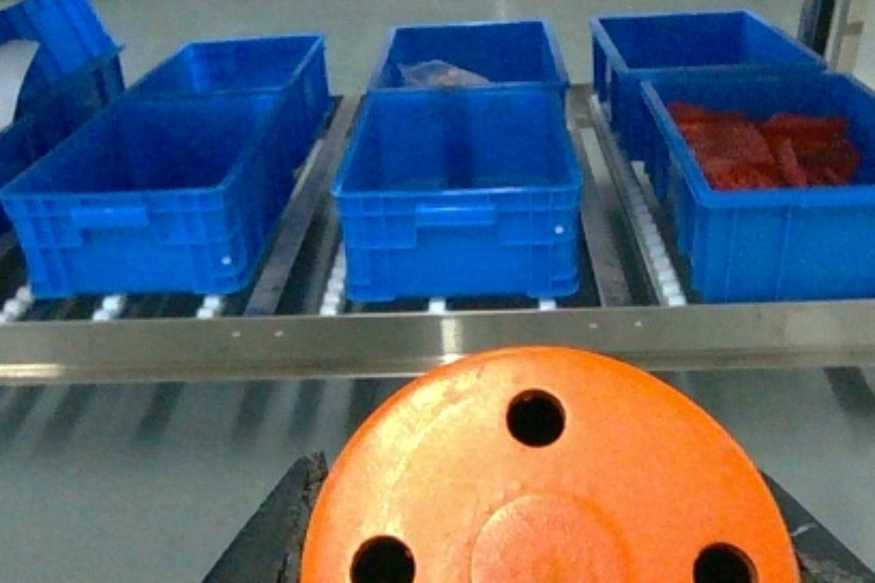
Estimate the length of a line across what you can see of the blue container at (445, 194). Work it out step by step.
Actual size ≈ 31.1 cm
Endpoints: (335, 197), (580, 191)
Size in pixels = √((580 − 335)² + (197 − 191)²) = 245 px
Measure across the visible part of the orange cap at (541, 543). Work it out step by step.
Actual size ≈ 4.2 cm
Endpoints: (307, 543), (790, 543)
Size in pixels = 790 − 307 = 483 px
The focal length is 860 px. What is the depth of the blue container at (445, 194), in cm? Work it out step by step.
Distance = focal length × actual size ÷ size in pixels = 860 × 31.1 ÷ 245 = 109.2 cm
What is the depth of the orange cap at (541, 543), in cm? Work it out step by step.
Distance = focal length × actual size ÷ size in pixels = 860 × 4.2 ÷ 483 = 7.5 cm
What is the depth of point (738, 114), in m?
1.439
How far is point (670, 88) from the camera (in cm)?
146.7
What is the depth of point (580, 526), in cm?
7.1
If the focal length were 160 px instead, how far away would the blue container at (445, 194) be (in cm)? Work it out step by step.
Distance = focal length × actual size ÷ size in pixels = 160 × 31.1 ÷ 245 = 20.3 cm
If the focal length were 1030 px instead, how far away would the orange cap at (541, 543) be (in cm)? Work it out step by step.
Distance = focal length × actual size ÷ size in pixels = 1030 × 4.2 ÷ 483 = 9.0 cm
